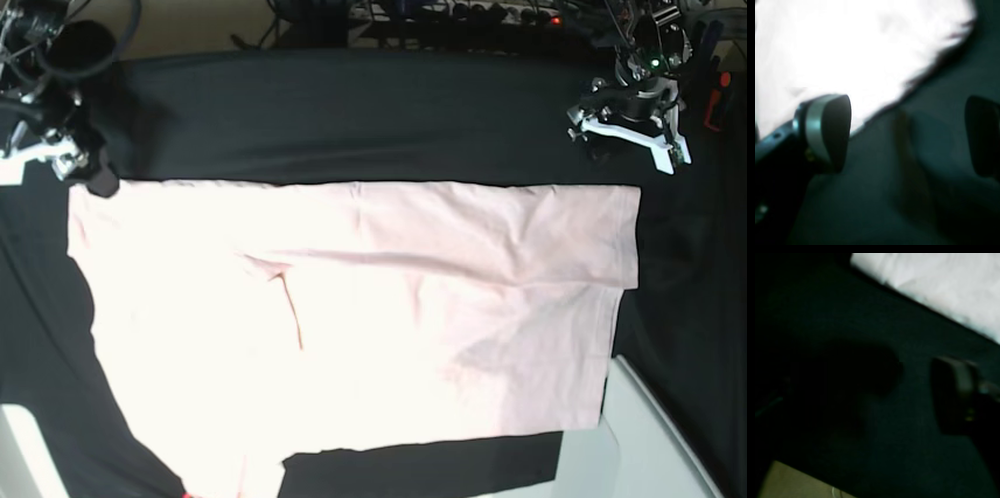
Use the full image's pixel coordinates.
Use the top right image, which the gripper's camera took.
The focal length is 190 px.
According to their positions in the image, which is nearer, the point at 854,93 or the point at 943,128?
the point at 943,128

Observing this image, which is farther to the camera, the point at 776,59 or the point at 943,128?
the point at 776,59

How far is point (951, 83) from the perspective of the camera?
11.1 centimetres

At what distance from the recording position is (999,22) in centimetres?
8.6

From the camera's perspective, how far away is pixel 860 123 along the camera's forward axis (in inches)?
7.48

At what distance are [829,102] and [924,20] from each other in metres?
0.085

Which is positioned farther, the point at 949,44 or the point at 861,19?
the point at 861,19

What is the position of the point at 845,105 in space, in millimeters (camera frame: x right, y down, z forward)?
(-16, -9, 98)

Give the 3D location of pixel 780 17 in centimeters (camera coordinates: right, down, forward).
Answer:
(-15.6, -17.1, 33.0)

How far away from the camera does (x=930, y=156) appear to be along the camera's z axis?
0.432 feet

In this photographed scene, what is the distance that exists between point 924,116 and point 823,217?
0.269 metres

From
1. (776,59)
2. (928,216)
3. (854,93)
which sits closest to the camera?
(928,216)

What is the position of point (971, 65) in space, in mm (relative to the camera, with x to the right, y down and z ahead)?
(54, -33, 100)

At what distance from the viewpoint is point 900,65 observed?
14.1 centimetres

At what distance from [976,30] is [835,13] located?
156 millimetres

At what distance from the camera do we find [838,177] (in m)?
0.253

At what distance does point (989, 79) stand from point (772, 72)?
0.419m

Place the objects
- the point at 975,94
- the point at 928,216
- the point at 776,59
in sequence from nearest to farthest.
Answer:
the point at 975,94 < the point at 928,216 < the point at 776,59

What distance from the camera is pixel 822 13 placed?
221 mm

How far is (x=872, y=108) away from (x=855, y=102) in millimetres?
26

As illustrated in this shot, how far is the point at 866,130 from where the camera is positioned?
0.189 meters

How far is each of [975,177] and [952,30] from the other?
9.0 centimetres

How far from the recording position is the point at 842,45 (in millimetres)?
198
